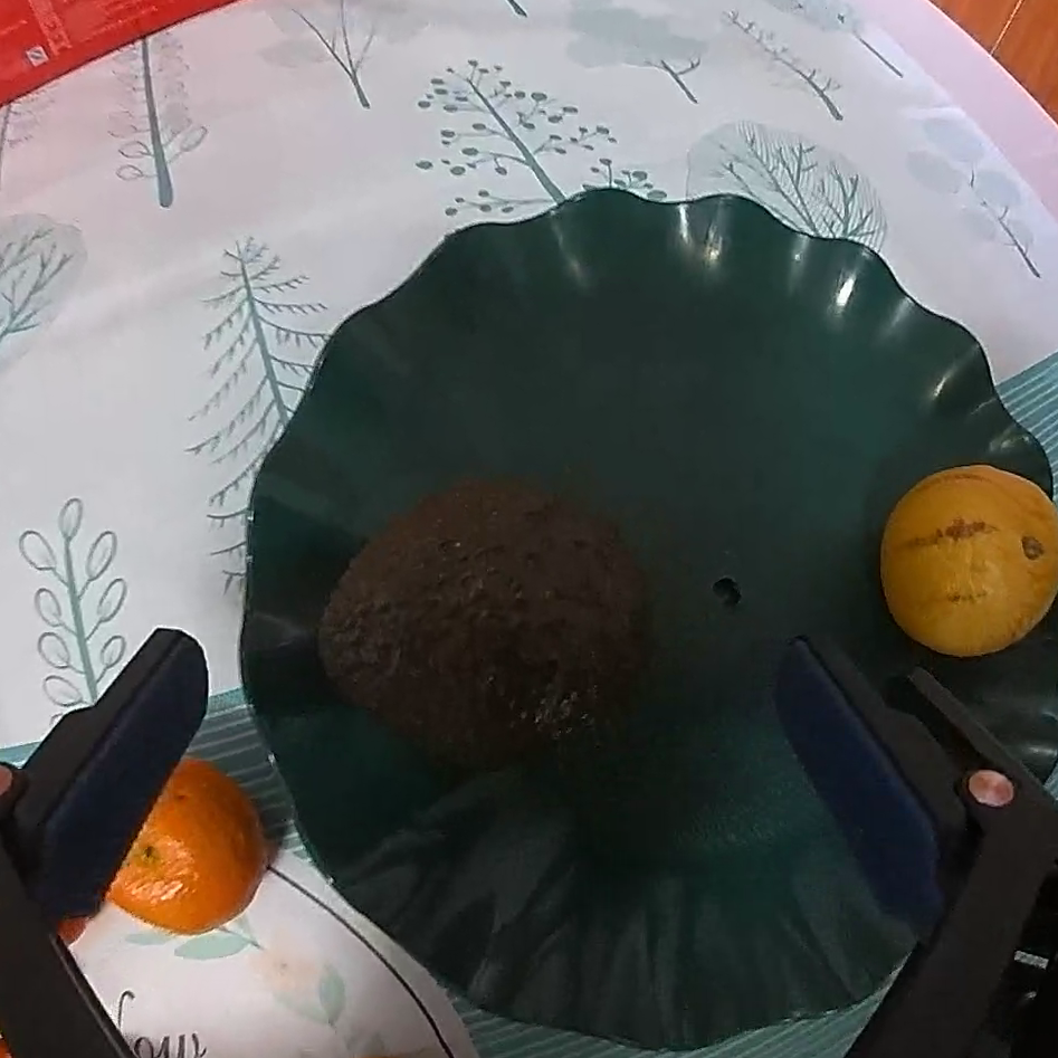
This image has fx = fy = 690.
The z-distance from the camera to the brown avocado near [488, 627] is 12.1 centimeters.
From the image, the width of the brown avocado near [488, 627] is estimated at 6.1 centimeters.
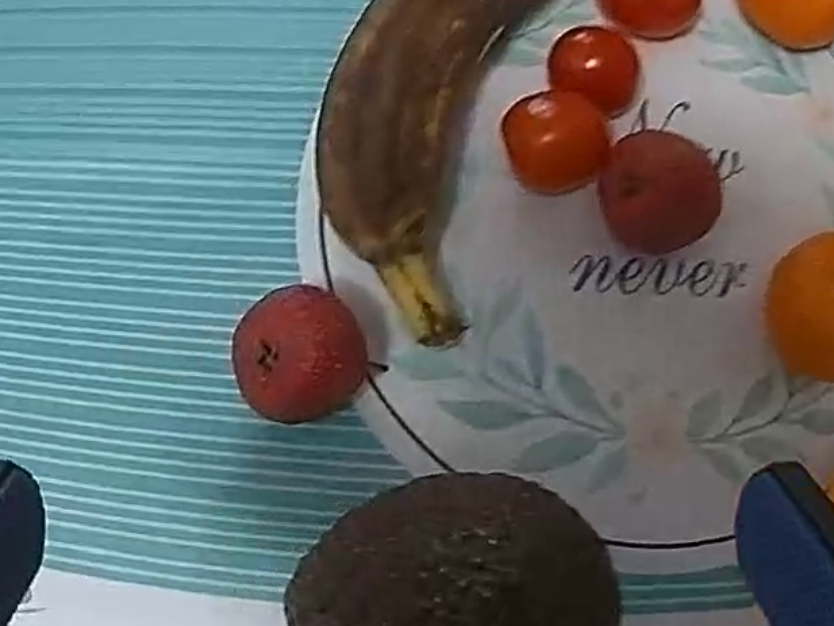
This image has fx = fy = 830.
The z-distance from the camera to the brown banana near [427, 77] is 21.5 centimeters.
